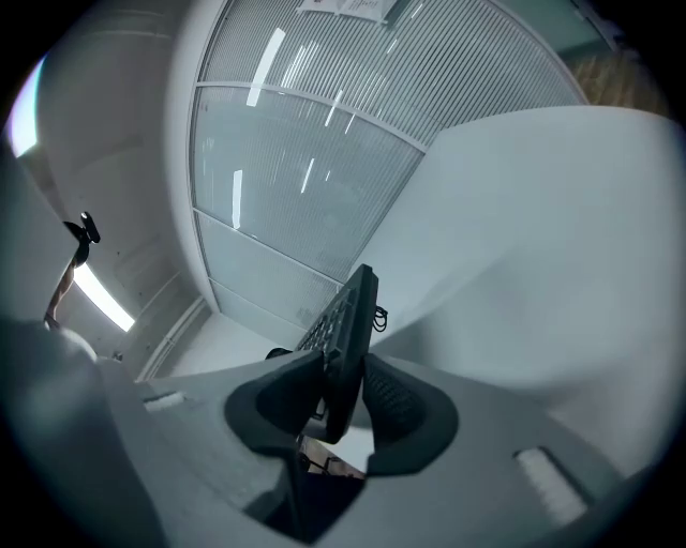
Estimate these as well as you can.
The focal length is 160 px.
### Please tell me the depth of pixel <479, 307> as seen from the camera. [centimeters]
Depth: 15.7 centimeters.

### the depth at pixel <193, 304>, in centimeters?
The camera is 240.4 centimeters from pixel <193, 304>.

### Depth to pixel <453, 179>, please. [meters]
The camera is 0.332 meters from pixel <453, 179>.

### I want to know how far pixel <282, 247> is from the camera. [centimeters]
Depth: 124.6 centimeters.

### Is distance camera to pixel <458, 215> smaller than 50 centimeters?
yes

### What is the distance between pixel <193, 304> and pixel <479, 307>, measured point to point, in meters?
My estimate is 3.777 meters.

